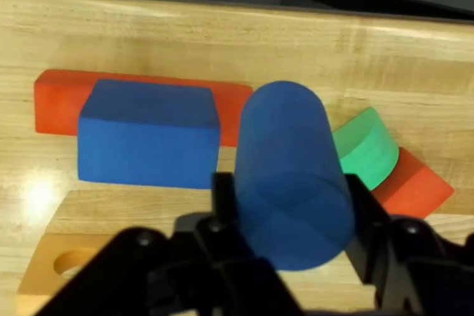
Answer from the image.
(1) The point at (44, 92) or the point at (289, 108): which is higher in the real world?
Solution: The point at (289, 108)
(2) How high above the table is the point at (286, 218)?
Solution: Roughly 8.3 in
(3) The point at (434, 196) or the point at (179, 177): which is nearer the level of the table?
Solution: The point at (434, 196)
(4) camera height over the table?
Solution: Roughly 13.2 in
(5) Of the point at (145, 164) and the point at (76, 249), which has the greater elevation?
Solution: The point at (145, 164)
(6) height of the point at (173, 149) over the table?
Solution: Roughly 4.5 in
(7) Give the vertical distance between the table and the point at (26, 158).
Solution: Roughly 0.0 in
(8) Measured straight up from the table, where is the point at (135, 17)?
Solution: Roughly 0.0 in
